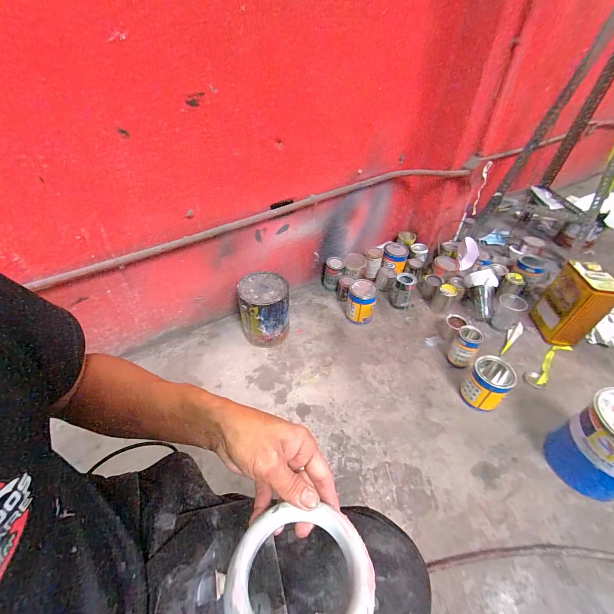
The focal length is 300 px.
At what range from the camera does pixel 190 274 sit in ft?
2.947

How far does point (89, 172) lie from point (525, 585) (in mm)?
1222

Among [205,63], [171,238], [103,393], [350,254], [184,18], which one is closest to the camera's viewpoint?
[103,393]

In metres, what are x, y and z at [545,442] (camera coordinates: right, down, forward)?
(0.617, 0.350, 0.765)

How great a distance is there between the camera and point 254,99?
28.52 inches

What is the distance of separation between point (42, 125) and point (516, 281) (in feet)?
4.660

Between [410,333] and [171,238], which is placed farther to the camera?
[410,333]

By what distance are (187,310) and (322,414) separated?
0.549m

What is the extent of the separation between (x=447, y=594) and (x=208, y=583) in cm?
53.7

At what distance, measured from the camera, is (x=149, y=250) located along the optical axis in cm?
78.3

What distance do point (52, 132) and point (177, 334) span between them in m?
0.620

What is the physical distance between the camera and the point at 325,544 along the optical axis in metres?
0.291

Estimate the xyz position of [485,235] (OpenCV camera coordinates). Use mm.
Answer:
(881, -350, 1460)

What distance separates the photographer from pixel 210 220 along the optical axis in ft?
2.723

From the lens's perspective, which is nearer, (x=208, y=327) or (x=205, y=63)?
(x=205, y=63)

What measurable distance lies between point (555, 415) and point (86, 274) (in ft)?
4.311

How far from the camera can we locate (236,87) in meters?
0.684

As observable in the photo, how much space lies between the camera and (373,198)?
3.645 ft

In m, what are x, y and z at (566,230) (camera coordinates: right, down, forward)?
(1.196, -0.353, 1.364)

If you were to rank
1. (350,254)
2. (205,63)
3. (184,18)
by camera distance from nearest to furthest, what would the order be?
(184,18) → (205,63) → (350,254)

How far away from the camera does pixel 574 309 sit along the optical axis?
979mm

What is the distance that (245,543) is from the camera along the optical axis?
9.22 inches
